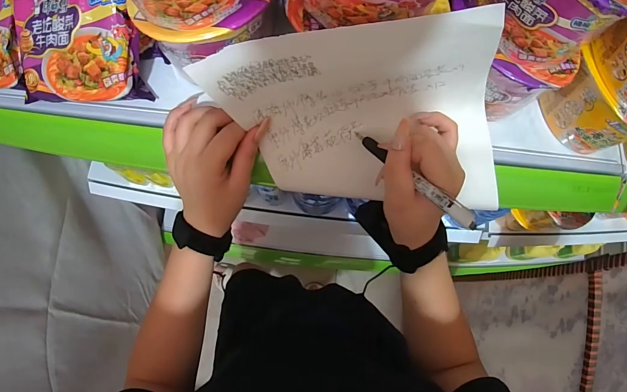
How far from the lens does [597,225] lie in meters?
0.73

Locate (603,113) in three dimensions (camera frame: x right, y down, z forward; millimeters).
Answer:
(274, -63, 260)

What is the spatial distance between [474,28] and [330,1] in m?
0.09

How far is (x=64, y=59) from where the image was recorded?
11.15 inches

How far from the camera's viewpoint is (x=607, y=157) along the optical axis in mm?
350

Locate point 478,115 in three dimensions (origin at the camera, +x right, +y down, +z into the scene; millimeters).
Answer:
(153, -69, 310)

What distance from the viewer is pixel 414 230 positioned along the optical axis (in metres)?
0.30

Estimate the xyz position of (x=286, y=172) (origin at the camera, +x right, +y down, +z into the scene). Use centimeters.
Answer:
(-2.6, -2.2, 34.7)

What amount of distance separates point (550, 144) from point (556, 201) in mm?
67

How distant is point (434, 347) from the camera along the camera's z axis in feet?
1.19

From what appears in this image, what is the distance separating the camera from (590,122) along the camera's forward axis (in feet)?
0.93

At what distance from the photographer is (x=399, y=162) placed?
0.27 metres

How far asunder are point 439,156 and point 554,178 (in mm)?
193

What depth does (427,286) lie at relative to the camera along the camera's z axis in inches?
13.66

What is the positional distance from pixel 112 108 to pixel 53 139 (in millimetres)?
274

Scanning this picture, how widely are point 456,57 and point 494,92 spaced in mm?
74

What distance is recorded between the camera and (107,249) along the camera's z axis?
86.0 centimetres
